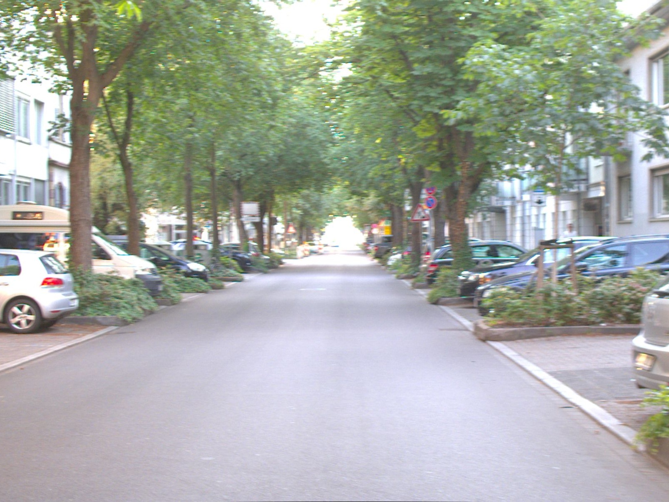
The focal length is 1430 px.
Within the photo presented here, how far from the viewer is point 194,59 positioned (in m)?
34.2

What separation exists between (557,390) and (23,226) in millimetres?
21041

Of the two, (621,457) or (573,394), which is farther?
(573,394)

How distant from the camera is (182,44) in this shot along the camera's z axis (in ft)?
112

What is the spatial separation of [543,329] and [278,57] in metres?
20.1

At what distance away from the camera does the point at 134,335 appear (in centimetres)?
2501

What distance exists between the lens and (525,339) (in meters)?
21.6

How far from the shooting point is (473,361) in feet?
61.2

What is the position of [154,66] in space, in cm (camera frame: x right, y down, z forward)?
(-415, -423, 3316)

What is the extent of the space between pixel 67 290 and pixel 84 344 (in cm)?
261

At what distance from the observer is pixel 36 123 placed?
162ft

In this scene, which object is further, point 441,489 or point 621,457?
point 621,457

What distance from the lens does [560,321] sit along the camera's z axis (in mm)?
23348

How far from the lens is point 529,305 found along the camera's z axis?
874 inches

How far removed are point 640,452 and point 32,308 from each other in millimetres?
16796

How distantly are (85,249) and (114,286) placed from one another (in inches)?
59.9

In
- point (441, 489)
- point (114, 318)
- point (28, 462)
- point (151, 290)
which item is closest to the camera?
point (441, 489)

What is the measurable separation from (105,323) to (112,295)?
35.3 inches

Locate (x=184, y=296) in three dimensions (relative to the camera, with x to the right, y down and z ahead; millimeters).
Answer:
(-3785, 1152, 36154)

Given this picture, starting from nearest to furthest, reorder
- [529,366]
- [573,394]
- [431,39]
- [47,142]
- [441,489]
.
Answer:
[441,489]
[573,394]
[529,366]
[431,39]
[47,142]

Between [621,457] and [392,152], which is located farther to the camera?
[392,152]

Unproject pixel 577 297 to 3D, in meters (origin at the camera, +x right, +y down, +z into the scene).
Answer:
(3.73, 0.71, 21.97)

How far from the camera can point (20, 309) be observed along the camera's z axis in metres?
25.4
